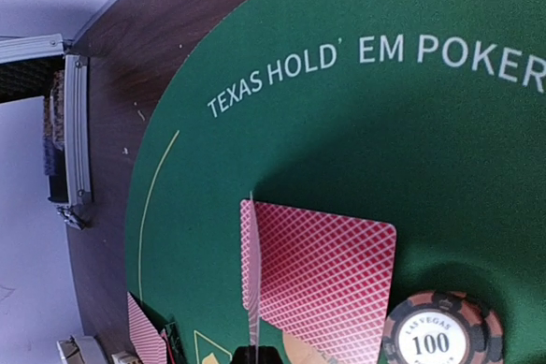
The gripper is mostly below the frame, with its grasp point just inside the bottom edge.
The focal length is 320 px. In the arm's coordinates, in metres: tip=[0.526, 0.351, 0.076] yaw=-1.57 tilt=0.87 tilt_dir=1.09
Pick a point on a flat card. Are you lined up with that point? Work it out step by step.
Flat card: at (326, 283)
Going straight down, the gripper lands at: (336, 315)
Error right in the image ≈ -0.006 m
Error up in the image ≈ 0.014 m
Image right, in the arm's axes = (cos(yaw), sin(yaw)) = (cos(-1.57), sin(-1.57)) = (0.001, -1.000)
Image up, in the arm's axes = (-sin(yaw), cos(yaw)) = (1.000, 0.001)
Move = error right × image right + error up × image up = -0.006 × (0.001, -1.000) + 0.014 × (1.000, 0.001) = (0.014, 0.006) m
Target = tip + move = (0.526, 0.351) + (0.014, 0.006) = (0.540, 0.357) m
Length of the move = √(0.014² + 0.006²) = 0.015 m
Lined up (within 0.02 m)? 0.015 < 0.02, so yes
